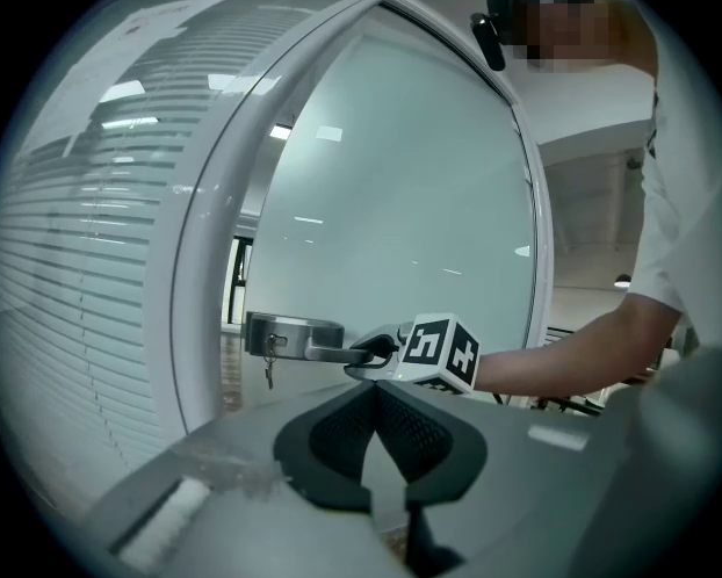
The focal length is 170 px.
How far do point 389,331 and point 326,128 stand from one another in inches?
12.88

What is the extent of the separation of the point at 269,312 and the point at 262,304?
0.01 m

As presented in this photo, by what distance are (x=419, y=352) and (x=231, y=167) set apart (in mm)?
273

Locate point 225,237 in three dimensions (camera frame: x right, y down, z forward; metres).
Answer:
(-0.136, -0.052, 0.148)

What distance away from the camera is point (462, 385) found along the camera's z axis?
14.2 centimetres

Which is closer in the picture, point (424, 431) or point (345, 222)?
point (424, 431)

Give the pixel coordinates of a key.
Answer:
(268, 373)

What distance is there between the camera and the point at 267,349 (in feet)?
0.65

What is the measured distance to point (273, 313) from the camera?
20.9 cm

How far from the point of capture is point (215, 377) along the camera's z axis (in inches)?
5.80

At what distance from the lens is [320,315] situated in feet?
0.78

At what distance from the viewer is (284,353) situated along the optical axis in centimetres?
20.8

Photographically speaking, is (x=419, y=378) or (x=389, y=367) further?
(x=389, y=367)

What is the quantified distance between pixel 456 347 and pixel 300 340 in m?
0.18

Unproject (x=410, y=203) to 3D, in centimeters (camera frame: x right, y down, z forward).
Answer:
(8.7, -15.3, 28.8)

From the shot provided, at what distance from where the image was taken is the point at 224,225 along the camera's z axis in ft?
0.48

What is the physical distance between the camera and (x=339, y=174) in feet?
0.76

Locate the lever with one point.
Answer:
(312, 352)

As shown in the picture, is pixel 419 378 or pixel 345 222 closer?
pixel 419 378
